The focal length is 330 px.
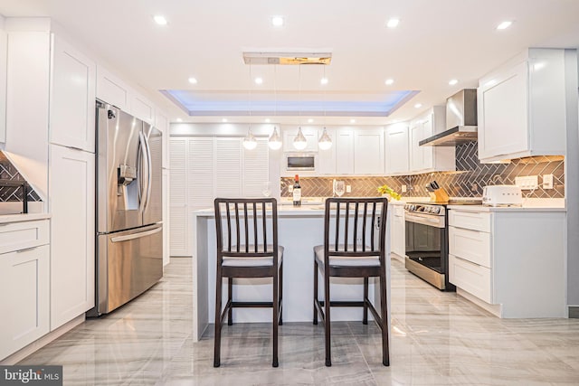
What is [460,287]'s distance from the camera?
3.45 m

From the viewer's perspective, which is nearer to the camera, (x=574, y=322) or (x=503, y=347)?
(x=503, y=347)

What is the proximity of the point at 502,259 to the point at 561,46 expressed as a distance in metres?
1.98

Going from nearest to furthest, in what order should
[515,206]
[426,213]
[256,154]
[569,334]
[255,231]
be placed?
1. [255,231]
2. [569,334]
3. [515,206]
4. [426,213]
5. [256,154]

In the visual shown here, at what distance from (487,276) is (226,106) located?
4.40 metres

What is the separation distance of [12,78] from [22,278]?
1.48m

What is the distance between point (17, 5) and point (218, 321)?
2572 mm

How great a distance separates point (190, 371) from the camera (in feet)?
6.61

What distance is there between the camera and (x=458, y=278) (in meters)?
3.49

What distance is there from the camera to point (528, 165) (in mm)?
3389

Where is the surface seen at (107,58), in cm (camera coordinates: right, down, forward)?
(-173, -128, 308)

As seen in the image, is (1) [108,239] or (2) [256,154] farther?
(2) [256,154]

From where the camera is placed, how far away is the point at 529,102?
2920 mm

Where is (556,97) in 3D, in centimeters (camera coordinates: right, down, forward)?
(241, -87, 293)

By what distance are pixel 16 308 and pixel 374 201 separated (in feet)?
7.68

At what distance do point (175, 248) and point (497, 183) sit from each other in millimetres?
4885

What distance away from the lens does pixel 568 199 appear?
2871 mm

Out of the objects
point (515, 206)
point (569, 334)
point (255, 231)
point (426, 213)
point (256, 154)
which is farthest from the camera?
point (256, 154)

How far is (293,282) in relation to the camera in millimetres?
2814

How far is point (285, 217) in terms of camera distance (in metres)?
2.79

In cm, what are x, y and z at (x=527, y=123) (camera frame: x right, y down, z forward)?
(214, -63, 292)

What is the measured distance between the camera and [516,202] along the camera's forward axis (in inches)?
123

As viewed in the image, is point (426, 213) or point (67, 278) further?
point (426, 213)
